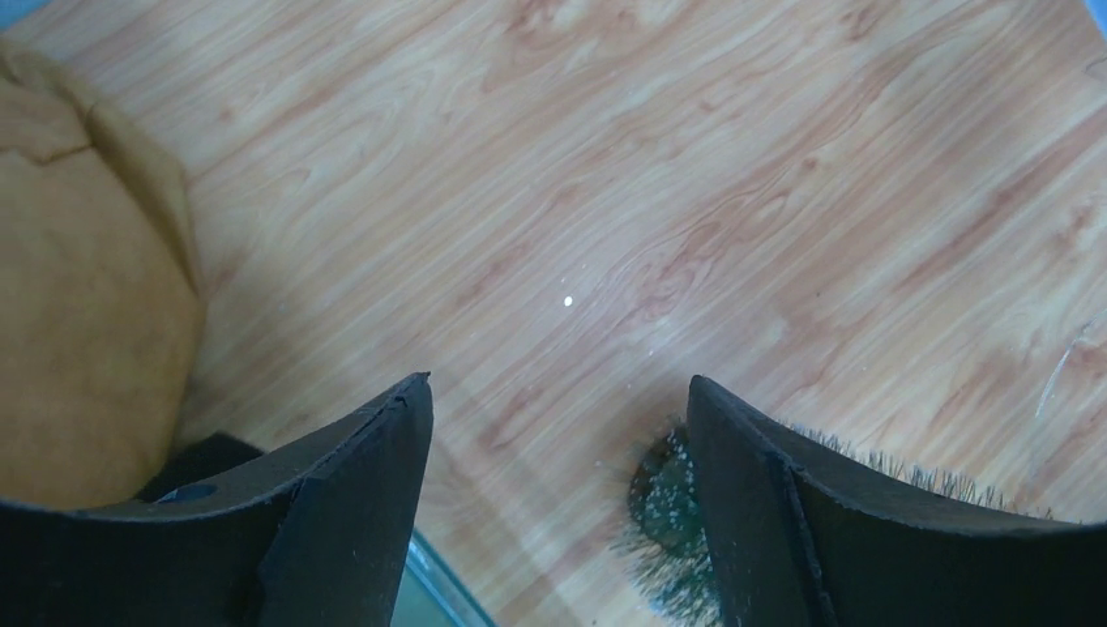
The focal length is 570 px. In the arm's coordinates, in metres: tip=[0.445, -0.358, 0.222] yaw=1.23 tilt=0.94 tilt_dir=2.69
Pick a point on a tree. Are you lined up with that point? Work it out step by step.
Tree: pixel (666, 510)
Spot straight below the gripper: (506, 358)
Error right in the picture ≈ 0.106 m
Error up in the picture ≈ -0.098 m
Picture right, in the arm's axes = (cos(yaw), sin(yaw)) = (cos(1.23), sin(1.23)) = (0.334, 0.942)
Picture up, in the arm's axes = (-sin(yaw), cos(yaw)) = (-0.942, 0.334)
Move = error right × picture right + error up × picture up = 0.106 × (0.334, 0.942) + (-0.098) × (-0.942, 0.334) = (0.128, 0.067) m
New position = tip + move = (0.445, -0.358) + (0.128, 0.067) = (0.573, -0.291) m
Length of the move = √(0.128² + 0.067²) = 0.144 m
Lined up (within 0.02 m)? 0.144 ≥ 0.02, so no
